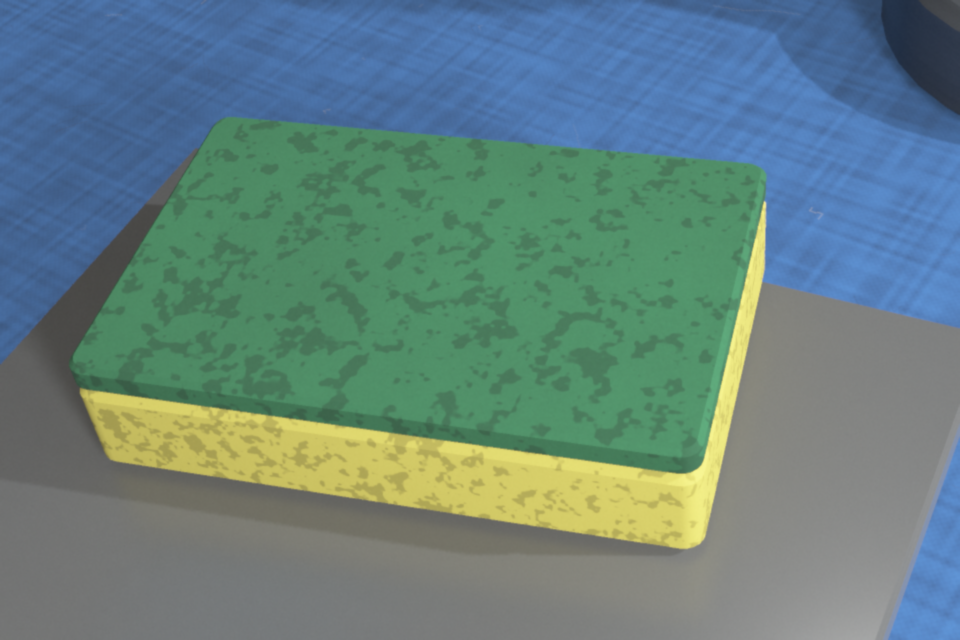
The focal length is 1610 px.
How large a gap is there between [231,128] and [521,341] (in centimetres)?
8.7

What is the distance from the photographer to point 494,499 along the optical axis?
10.70 inches

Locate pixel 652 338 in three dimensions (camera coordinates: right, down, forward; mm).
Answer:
(29, 3, 269)

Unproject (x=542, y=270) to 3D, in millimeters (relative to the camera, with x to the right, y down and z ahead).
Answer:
(11, -9, 283)

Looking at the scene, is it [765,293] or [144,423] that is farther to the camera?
[765,293]

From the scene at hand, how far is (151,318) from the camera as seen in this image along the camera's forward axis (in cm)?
28.5

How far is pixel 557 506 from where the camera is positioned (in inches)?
10.56

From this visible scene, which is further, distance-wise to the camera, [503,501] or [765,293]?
[765,293]

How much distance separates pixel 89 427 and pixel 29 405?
1.5 cm

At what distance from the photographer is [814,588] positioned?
10.29 inches

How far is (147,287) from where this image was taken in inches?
11.47

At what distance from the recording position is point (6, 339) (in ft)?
1.464

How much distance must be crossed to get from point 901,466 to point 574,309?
63 mm

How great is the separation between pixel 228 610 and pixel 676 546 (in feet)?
0.249

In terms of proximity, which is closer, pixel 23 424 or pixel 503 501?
pixel 503 501

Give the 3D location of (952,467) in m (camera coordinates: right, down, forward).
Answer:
(0.111, 0.035, 0.379)

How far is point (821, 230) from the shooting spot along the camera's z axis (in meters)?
0.442

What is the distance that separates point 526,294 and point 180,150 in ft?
0.809

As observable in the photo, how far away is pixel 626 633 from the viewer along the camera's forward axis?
0.259 m

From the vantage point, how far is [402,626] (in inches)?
10.42

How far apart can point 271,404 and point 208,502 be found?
29mm
